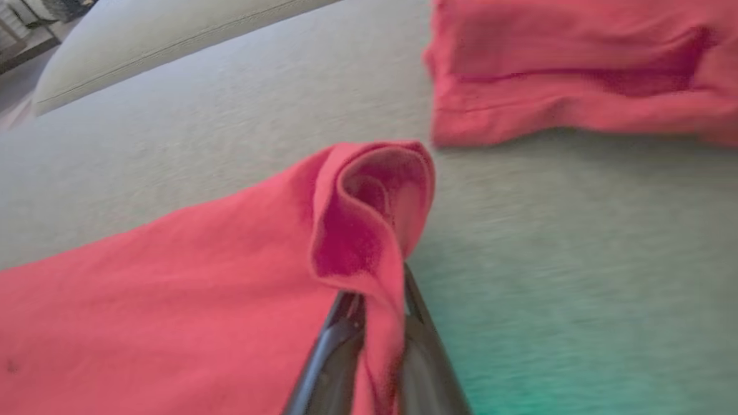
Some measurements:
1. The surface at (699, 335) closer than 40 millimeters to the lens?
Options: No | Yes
No
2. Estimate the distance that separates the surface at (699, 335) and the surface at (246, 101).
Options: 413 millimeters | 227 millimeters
227 millimeters
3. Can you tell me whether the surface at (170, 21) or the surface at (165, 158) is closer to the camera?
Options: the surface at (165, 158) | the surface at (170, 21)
the surface at (165, 158)
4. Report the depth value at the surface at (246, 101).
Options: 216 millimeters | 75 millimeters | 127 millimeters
216 millimeters
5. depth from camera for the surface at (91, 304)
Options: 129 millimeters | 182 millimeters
129 millimeters
